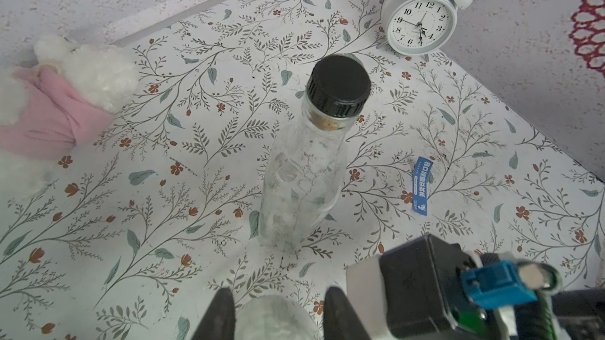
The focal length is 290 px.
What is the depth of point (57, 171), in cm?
36.7
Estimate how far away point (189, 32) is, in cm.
49.4
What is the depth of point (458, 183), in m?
0.41
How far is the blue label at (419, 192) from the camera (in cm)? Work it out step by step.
True size: about 7.4 cm
Endpoints: (417, 213), (424, 158)
Size in pixels = sqrt((424 - 417)^2 + (213 - 158)^2) = 55 px
Distance = focal length * true size / size in pixels = 290 * 7.4 / 55 = 39.0 cm
